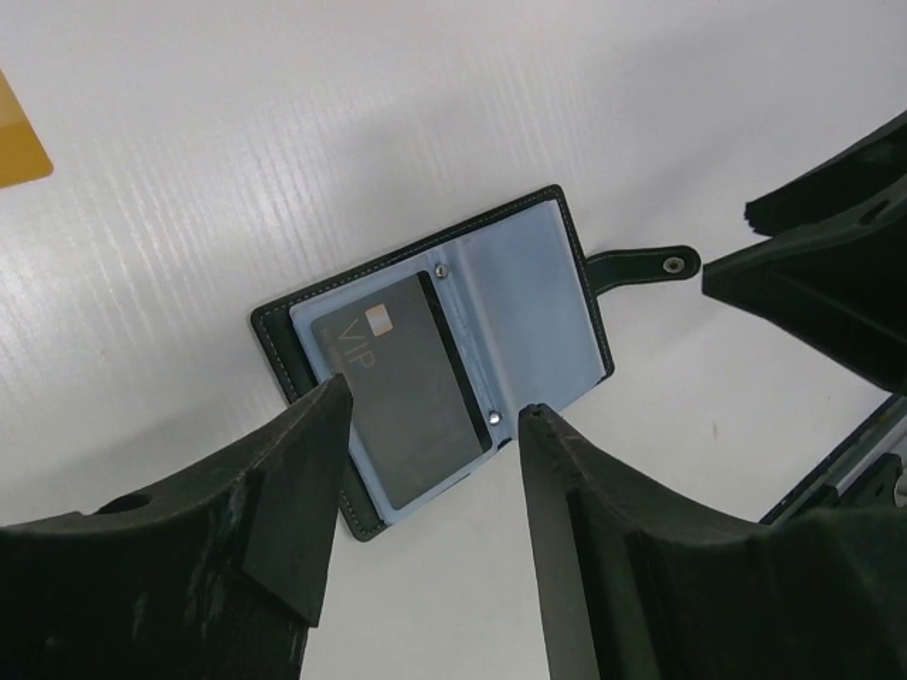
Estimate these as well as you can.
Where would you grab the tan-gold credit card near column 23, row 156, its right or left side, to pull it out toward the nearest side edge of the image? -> Left
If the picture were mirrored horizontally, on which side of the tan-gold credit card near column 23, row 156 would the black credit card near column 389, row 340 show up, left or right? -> Left
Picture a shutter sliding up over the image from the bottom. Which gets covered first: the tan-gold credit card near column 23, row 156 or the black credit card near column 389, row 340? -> The black credit card
